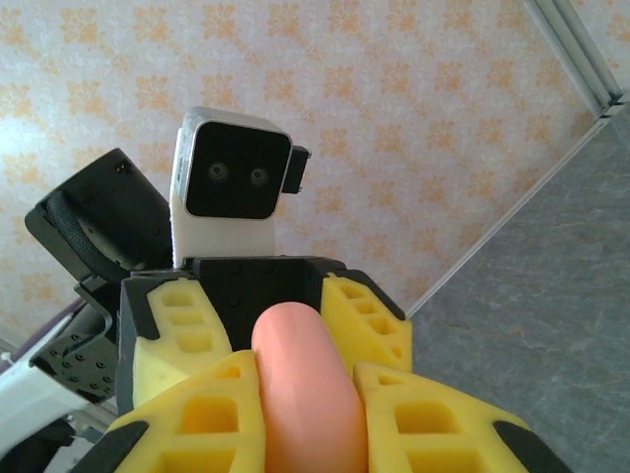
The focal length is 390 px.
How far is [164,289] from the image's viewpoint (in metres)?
0.131

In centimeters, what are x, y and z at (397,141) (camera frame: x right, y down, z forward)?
(14.1, -16.1, 65.4)

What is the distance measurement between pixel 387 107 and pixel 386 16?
0.448ft

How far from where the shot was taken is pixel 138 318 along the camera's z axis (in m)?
0.112

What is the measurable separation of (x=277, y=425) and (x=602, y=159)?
67.6 centimetres

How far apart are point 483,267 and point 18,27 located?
746 millimetres

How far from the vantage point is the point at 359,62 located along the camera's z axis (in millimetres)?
608

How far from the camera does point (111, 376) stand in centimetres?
28.3

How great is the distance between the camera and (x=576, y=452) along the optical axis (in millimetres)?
345

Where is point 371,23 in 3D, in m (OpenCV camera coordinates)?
(0.089, -0.332, 0.595)

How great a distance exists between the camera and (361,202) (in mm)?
674

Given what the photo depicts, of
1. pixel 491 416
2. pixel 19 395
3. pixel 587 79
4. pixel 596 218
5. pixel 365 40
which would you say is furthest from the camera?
pixel 587 79

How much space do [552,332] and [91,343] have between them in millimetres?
460

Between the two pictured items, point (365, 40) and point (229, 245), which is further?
point (365, 40)

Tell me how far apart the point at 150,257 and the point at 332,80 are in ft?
1.537

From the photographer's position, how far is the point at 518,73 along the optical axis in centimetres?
65.5

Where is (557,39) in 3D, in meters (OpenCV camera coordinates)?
(0.406, -0.331, 0.635)

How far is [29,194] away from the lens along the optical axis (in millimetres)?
580

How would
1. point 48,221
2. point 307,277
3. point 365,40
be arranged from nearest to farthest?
1. point 307,277
2. point 48,221
3. point 365,40

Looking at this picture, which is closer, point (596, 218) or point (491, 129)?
point (596, 218)

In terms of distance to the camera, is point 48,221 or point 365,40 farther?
point 365,40

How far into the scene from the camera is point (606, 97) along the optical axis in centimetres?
66.5

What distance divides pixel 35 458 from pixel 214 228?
356mm
